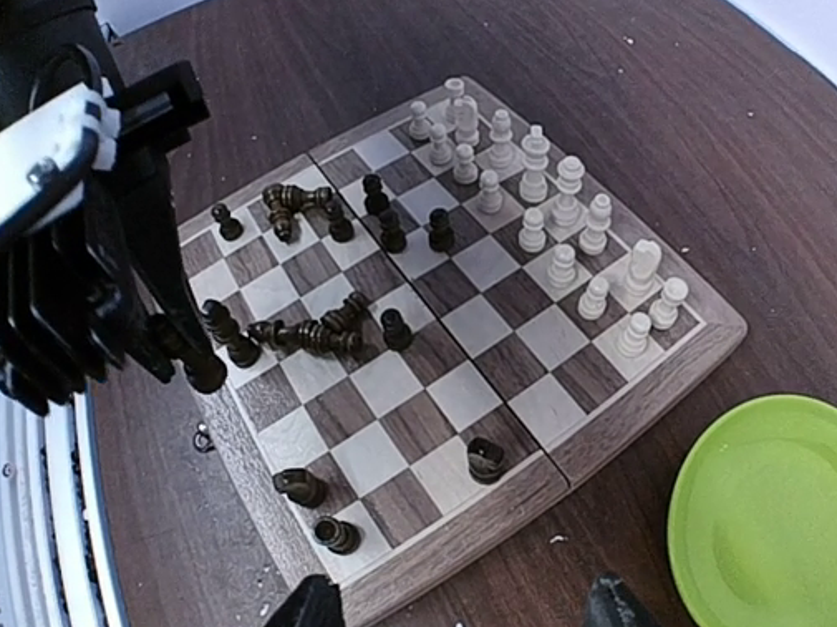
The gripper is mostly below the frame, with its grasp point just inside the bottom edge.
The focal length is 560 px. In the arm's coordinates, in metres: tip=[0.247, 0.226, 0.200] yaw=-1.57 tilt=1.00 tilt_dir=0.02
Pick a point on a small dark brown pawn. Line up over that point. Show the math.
Small dark brown pawn: pixel (231, 228)
Where the gripper would land: (474, 618)
Offset right in the picture ≈ -0.153 m
Offset up in the picture ≈ 0.228 m
Picture right, in the arm's axes = (cos(yaw), sin(yaw)) = (cos(-1.57), sin(-1.57)) = (0.001, -1.000)
Picture up, in the arm's axes = (-sin(yaw), cos(yaw)) = (1.000, 0.001)
Move = offset right · picture right + offset up · picture up = -0.153 · (0.001, -1.000) + 0.228 · (1.000, 0.001) = (0.228, 0.153) m
Goal = tip + move = (0.247, 0.226) + (0.228, 0.153) = (0.475, 0.379) m
Length of the move = √(0.228² + 0.153²) = 0.275 m
Lined up already (within 0.02 m)? 0.275 ≥ 0.02, so no
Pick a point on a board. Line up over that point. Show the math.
Board: pixel (503, 365)
Where the gripper would land: (474, 618)
Offset right in the picture ≈ 0.019 m
Offset up in the picture ≈ 0.128 m
Picture right, in the arm's axes = (cos(yaw), sin(yaw)) = (cos(-1.57), sin(-1.57)) = (0.001, -1.000)
Picture up, in the arm's axes = (-sin(yaw), cos(yaw)) = (1.000, 0.001)
Move = offset right · picture right + offset up · picture up = 0.019 · (0.001, -1.000) + 0.128 · (1.000, 0.001) = (0.128, -0.019) m
Goal = tip + move = (0.247, 0.226) + (0.128, -0.019) = (0.375, 0.207) m
Length of the move = √(0.128² + (-0.019)²) = 0.129 m
Lined up already (within 0.02 m)? 0.129 ≥ 0.02, so no
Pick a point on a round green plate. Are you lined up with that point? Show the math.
Round green plate: pixel (786, 528)
Where the gripper would land: (474, 618)
Offset right in the picture ≈ 0.172 m
Offset up in the picture ≈ 0.029 m
Picture right, in the arm's axes = (cos(yaw), sin(yaw)) = (cos(-1.57), sin(-1.57)) = (0.001, -1.000)
Picture up, in the arm's axes = (-sin(yaw), cos(yaw)) = (1.000, 0.001)
Move = offset right · picture right + offset up · picture up = 0.172 · (0.001, -1.000) + 0.029 · (1.000, 0.001) = (0.029, -0.172) m
Goal = tip + move = (0.247, 0.226) + (0.029, -0.172) = (0.276, 0.054) m
Length of the move = √(0.029² + (-0.172)²) = 0.174 m
Lined up (within 0.02 m)? 0.174 ≥ 0.02, so no
